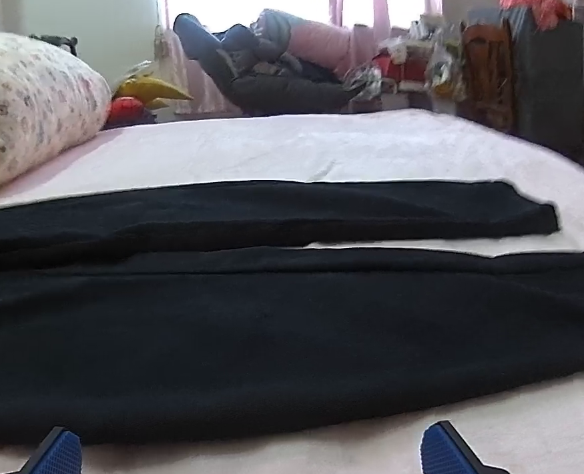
the surface at (x=259, y=80) depth value (mm) ... 1571
camera-nearest of the surface at (x=271, y=91) and the surface at (x=432, y=394) ... surface at (x=432, y=394)
the surface at (x=169, y=271) z-depth (mm) ... 294
the surface at (x=512, y=293) depth (from camera) (mm) ... 258
far object the surface at (x=6, y=461) vs the surface at (x=544, y=86) ... surface at (x=544, y=86)
